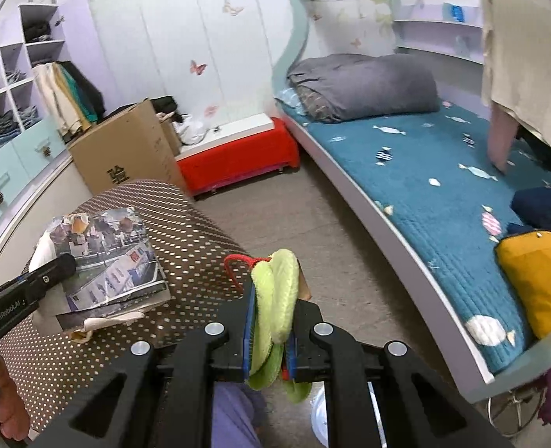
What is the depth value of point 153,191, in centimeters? Approx. 42.0cm.
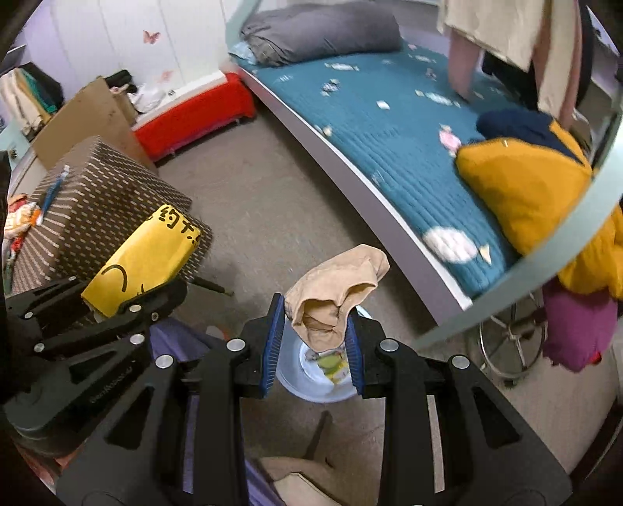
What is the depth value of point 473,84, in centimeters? Approx. 78.0cm.
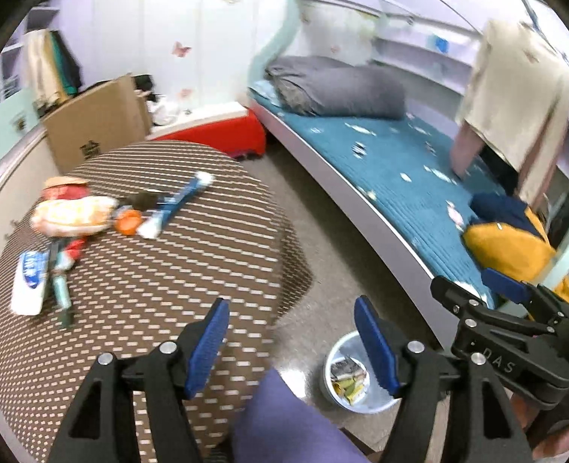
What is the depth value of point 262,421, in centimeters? Approx. 23.1cm.
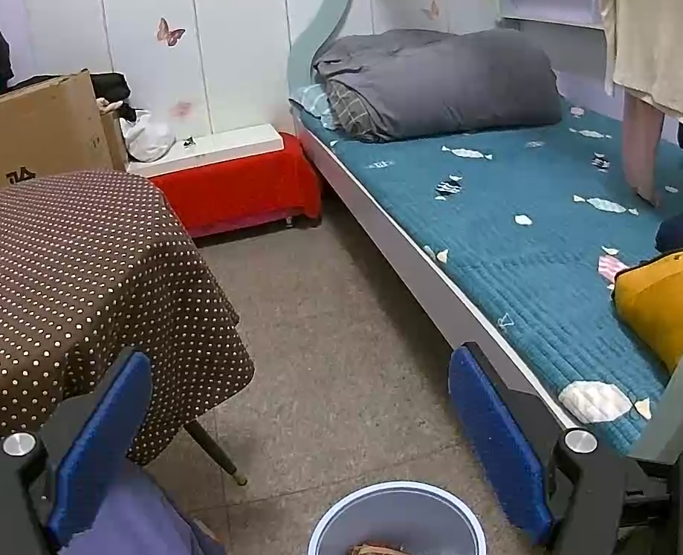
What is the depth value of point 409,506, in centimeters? Approx. 66.1cm.
